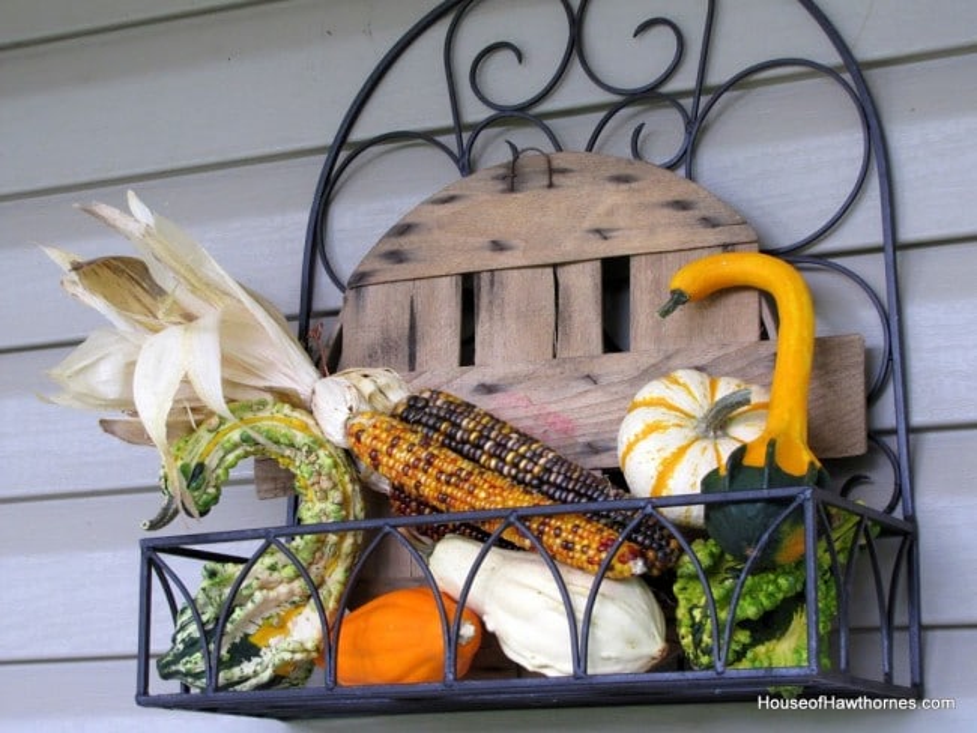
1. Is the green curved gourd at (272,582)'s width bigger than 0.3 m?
no
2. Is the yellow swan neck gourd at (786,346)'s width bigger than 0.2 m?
no
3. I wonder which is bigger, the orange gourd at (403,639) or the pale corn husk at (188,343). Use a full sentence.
Of the orange gourd at (403,639) and the pale corn husk at (188,343), the bigger one in real life is the pale corn husk.
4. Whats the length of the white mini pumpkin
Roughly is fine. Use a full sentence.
The longest measurement of the white mini pumpkin is around 0.1 m.
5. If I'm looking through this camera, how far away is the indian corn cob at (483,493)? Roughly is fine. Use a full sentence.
The depth of the indian corn cob at (483,493) is 1.4 m.
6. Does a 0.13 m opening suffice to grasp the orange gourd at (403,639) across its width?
yes
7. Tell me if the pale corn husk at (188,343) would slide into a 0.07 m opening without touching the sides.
no
